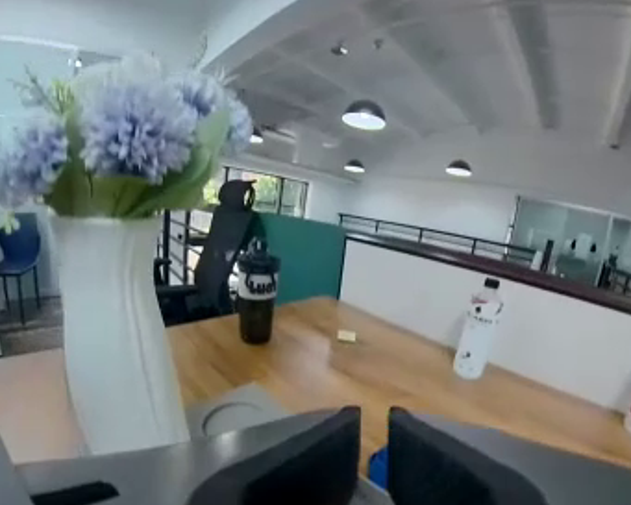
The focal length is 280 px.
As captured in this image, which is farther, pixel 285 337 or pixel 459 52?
pixel 459 52

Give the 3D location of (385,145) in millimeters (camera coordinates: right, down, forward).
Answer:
(1616, -2608, 6355)

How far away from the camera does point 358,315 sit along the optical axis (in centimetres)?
80.0

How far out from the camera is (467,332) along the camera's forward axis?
0.489 m

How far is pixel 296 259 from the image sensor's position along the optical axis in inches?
47.60

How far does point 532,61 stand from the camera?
2.562m

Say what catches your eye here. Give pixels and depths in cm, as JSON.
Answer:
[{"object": "vase", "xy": [119, 326], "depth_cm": 16.6}]

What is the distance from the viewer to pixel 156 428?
0.583ft

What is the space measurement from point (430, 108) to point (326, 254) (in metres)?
5.046

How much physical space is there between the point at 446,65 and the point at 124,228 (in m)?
4.676

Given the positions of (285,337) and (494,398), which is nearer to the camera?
(494,398)

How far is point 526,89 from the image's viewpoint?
10.287 ft

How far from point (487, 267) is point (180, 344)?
0.705 meters

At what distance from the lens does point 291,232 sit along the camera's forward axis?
1221 mm

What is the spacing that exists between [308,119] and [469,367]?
6.265 m

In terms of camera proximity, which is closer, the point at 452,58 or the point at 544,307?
the point at 544,307

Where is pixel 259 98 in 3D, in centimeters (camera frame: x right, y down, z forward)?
(-122.6, -317.6, 553.5)

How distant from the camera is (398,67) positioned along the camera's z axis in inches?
147.91
